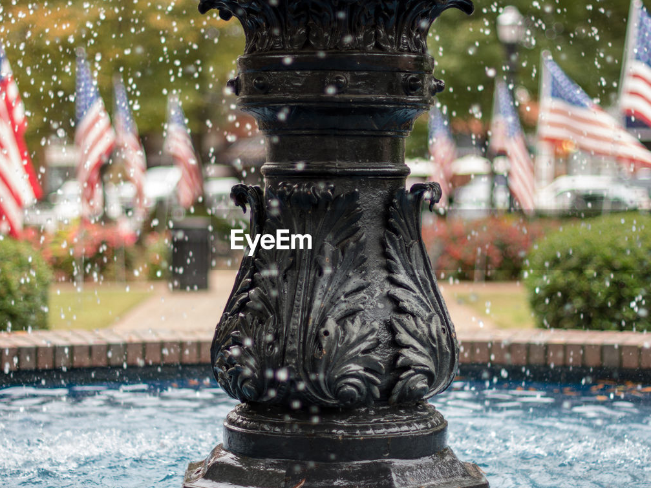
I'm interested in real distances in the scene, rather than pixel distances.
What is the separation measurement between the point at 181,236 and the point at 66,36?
9408 mm

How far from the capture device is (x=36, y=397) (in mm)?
6668

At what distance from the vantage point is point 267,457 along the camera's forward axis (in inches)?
141

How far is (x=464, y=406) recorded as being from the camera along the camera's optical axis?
21.2 ft

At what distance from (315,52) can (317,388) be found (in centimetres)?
109

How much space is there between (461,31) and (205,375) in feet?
69.8

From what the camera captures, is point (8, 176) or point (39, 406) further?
point (8, 176)

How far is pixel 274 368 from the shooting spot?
3.55 m

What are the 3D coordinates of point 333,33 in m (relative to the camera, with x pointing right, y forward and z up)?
(0.03, 3.57, 0.69)

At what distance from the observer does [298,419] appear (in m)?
3.57

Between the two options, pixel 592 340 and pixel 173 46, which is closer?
pixel 592 340

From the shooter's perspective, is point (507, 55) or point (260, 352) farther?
point (507, 55)

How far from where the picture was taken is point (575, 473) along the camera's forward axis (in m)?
4.89

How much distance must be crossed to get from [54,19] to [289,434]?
2139 centimetres

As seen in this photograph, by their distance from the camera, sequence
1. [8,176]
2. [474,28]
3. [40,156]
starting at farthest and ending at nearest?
[40,156] > [474,28] > [8,176]

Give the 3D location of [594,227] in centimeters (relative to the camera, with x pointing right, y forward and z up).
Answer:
(263, 1065, 16)

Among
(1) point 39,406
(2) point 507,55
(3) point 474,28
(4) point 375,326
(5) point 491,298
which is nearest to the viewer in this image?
(4) point 375,326

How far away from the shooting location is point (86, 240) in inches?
706

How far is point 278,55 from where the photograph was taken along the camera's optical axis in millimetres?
3589

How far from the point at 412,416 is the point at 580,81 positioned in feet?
82.2

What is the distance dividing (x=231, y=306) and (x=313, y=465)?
620 mm

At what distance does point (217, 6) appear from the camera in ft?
12.4

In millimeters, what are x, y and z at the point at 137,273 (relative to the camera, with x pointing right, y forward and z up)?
(-3129, 18170, -495)
